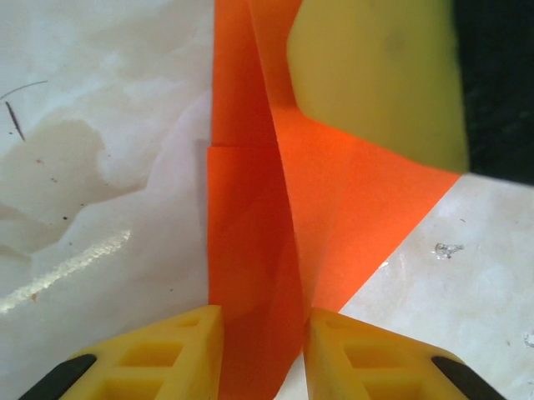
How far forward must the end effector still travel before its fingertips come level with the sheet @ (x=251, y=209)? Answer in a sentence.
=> For the fingertips to be even with the sheet @ (x=251, y=209), the arm must advance 0.015 metres.
